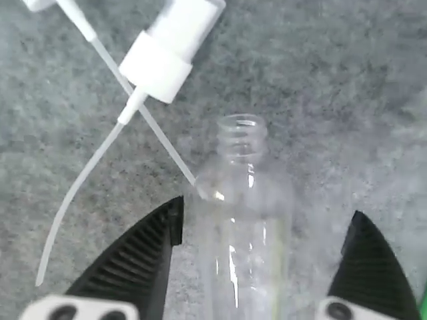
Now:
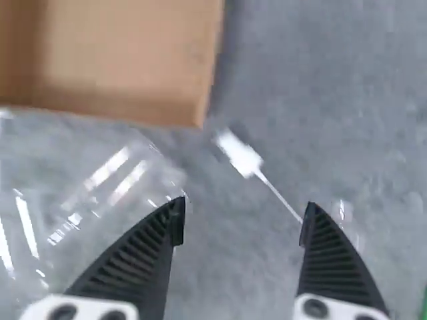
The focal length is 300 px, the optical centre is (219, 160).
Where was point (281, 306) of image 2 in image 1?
hidden
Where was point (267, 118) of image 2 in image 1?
out of view
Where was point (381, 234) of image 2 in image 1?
[331, 175]
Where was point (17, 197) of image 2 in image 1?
out of view
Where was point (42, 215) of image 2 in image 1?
out of view
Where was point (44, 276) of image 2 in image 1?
out of view
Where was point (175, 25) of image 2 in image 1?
out of view
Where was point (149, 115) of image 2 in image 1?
out of view
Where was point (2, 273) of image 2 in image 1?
out of view
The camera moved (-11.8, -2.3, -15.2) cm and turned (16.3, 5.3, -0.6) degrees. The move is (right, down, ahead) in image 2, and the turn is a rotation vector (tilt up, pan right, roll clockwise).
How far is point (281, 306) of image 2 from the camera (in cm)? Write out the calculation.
Same point in image 1: hidden, so can't triangulate
Depth by eye ≈ 29.8 cm
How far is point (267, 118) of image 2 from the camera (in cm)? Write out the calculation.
Same point in image 1: out of view, so can't triangulate
Depth by eye ≈ 27.3 cm
